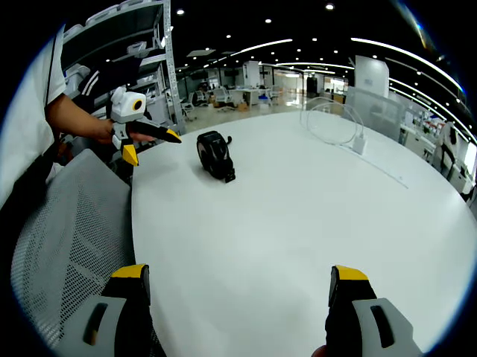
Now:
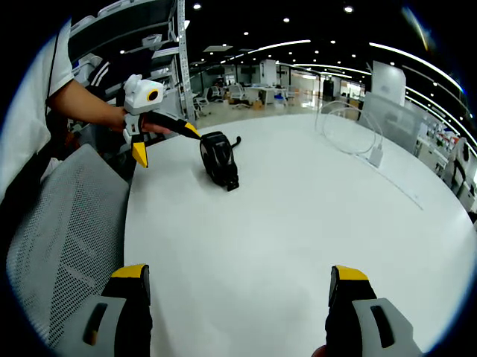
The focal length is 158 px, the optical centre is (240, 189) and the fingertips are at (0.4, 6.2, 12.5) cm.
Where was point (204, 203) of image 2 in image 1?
[203, 198]
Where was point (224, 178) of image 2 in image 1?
[222, 171]
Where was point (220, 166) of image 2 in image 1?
[218, 160]
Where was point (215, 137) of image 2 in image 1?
[211, 135]
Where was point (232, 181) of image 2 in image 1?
[229, 174]
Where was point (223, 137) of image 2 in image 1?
[218, 136]
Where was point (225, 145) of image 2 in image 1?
[221, 142]
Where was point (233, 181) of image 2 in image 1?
[230, 174]
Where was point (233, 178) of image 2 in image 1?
[230, 171]
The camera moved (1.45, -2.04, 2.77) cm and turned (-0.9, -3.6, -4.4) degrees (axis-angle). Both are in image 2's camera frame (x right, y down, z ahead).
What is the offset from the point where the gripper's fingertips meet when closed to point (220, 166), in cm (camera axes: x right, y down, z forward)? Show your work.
Match in image 1: (218, 160)
Lens distortion: small
With the camera's turn undone = (218, 160) rotated by (0.9, 3.6, 4.4) degrees = (230, 156)
Shift in x = 230 - 220 = 10 px
Pixels from centre = 230 - 240 = -10 px
Depth = (focal length * move right - pixels from centre * move ahead) / shift = (158 * 1.45 - (-10) * 2.77) / 10 = (229.1 - (-27.7)) / 10 = 256.8 / 10 = 25.7 cm
Right of the camera = (x - centre x) * depth / focal length = (220 - 240) * 25.7 / 158 = -3.3 cm
Down from the camera = (y - centre y) * depth / focal length = (166 - 189) * 25.7 / 158 = -3.7 cm
Offset = (right, down, depth) - fingertips = (-3.3, -3.7, 25.7) - (0.4, 6.2, 12.5) = (-3.7, -9.9, 13.2) cm
Would closing now pinch that exact spot? no
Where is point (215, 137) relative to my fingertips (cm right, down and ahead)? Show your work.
Match in image 1: (211, 135)
Lens distortion: small
With the camera's turn undone = (211, 135) rotated by (0.9, 3.6, 4.4) degrees = (225, 131)
Shift in x = 225 - 215 = 10 px
Pixels from centre = 225 - 240 = -15 px
Depth = (focal length * move right - pixels from centre * move ahead) / shift = (158 * 1.45 - (-15) * 2.77) / 10 = (229.1 - (-41.55)) / 10 = 270.65 / 10 = 27.1 cm
Right of the camera: about -4.6 cm
Down from the camera: about -9.3 cm
Offset = (right, down, depth) - fingertips = (-4.6, -9.3, 27.1) - (0.4, 6.2, 12.5) = (-5.0, -15.5, 14.6) cm
Would closing now pinch that exact spot? no
